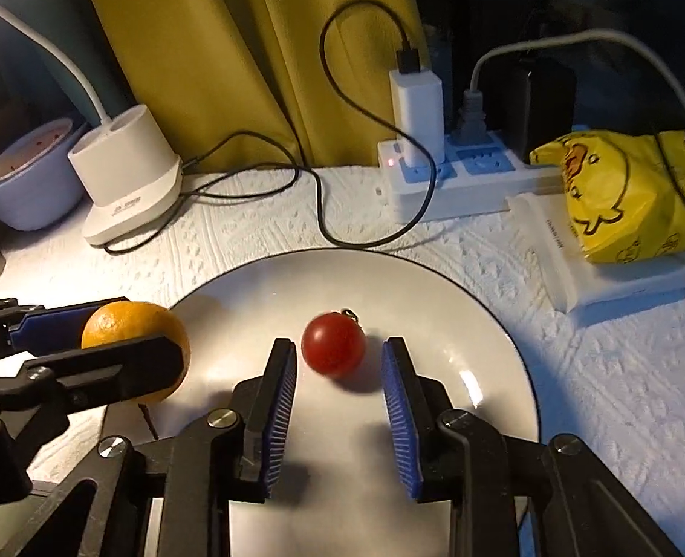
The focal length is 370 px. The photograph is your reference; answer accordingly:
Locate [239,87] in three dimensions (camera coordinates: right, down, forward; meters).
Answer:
(-0.081, -0.148, 0.257)

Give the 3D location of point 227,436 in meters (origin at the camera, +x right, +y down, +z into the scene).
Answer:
(-0.026, 0.036, 0.075)

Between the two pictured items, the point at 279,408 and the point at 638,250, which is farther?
the point at 638,250

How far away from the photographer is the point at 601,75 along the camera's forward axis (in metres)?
0.256

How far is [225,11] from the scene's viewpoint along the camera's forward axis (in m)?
0.197

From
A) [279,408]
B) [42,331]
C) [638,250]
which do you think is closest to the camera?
[279,408]

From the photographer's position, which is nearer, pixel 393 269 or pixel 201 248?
pixel 393 269

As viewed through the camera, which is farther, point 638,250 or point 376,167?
point 376,167

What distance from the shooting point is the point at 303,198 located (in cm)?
27.8

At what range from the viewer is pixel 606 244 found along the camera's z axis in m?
0.151

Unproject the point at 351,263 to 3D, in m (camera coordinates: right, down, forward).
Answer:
(0.004, -0.007, 0.182)

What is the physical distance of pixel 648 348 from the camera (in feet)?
0.471

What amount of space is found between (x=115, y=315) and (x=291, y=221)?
0.528ft

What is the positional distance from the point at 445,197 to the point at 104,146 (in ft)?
0.908

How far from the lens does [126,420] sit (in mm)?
141

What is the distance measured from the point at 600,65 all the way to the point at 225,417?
0.402 metres

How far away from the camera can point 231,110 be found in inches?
11.08

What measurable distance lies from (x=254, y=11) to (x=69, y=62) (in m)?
0.162

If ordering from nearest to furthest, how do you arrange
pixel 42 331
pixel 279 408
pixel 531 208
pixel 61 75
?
pixel 279 408 → pixel 42 331 → pixel 531 208 → pixel 61 75

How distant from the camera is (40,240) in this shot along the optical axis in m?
0.293

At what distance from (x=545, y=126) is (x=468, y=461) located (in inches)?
8.37

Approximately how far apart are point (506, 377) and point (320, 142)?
233 mm

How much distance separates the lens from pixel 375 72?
0.742ft
